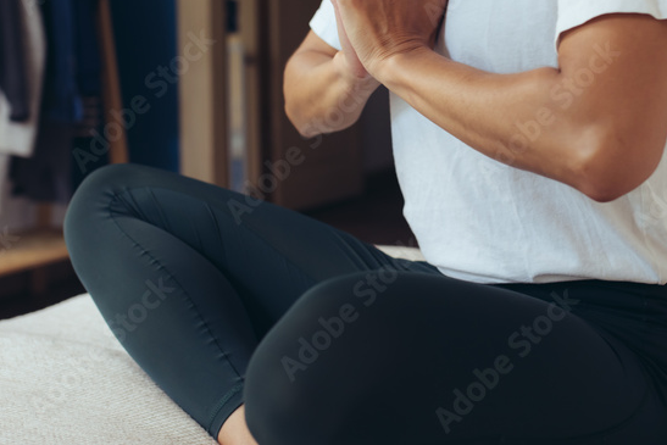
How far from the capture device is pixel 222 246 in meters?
1.02

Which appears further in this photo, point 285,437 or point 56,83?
point 56,83

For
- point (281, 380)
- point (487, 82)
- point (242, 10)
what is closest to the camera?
point (281, 380)

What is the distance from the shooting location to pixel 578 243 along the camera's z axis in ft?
2.70

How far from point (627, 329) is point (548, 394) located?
18 centimetres

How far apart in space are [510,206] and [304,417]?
0.35 m

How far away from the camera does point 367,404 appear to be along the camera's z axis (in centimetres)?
62

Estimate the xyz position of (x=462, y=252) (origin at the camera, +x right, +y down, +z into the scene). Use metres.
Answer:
(0.14, 0.03, 0.90)

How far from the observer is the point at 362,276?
0.62m

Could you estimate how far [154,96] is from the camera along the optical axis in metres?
3.34

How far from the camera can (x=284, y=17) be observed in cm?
445

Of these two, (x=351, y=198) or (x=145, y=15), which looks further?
(x=351, y=198)

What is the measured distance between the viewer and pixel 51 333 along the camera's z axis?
122 cm

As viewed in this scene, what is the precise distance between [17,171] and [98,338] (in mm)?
1903

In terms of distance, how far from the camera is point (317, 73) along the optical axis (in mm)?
1063

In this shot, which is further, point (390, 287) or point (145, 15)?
point (145, 15)

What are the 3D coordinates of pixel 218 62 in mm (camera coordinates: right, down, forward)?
(-427, -599, 3183)

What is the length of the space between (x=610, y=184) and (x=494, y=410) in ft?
0.67

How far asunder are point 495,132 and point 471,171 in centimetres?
16

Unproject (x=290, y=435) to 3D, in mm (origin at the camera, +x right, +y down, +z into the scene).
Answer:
(-30, 153, 633)

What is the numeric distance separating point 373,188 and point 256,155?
1.11 m

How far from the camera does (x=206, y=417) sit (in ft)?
2.88

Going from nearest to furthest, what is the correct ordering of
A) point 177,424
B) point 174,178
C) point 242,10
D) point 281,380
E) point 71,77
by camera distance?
point 281,380 → point 177,424 → point 174,178 → point 71,77 → point 242,10
